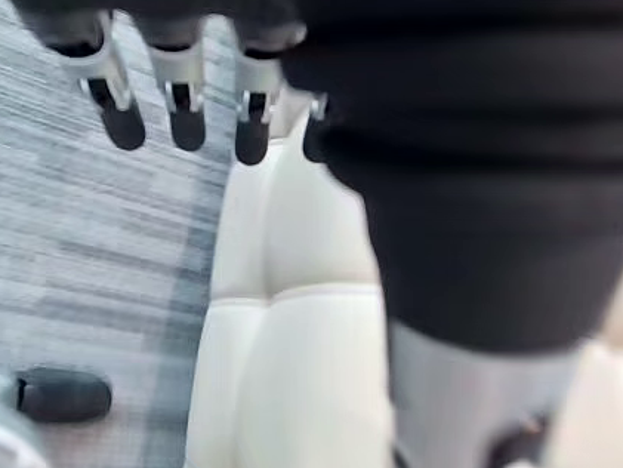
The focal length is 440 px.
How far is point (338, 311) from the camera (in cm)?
31.2
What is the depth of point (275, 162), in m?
0.432
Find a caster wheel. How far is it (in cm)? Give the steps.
Position in the image: (52, 394)
Opposite edges: (18, 394), (111, 394)
Apparent span = 111 - 18 = 93 px
Real span ≈ 9.9 cm
Depth = focal length × real span / apparent span = 440 × 9.9 / 93 = 46.8 cm
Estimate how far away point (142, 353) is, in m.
0.572
